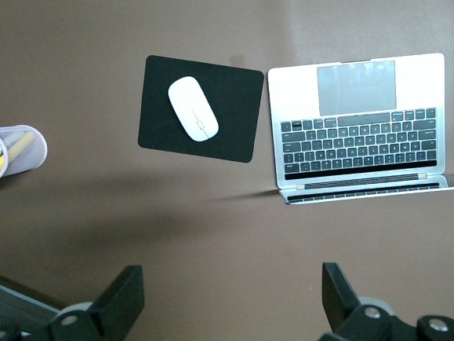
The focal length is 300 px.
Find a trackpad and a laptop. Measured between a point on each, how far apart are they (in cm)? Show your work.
Trackpad: pixel (350, 87), depth ≈ 52.1 cm
Laptop: pixel (357, 126), depth ≈ 52.9 cm
Gap in the image plane ≈ 6.8 cm
Depth gap = 52.9 − 52.1 = 0.8 cm
Distance = √(gap in the image plane² + depth gap²) = √(6.8² + 0.8²) = 6.8 cm
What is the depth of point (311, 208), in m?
0.56
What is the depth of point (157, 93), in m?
0.53
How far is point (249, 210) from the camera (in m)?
0.56
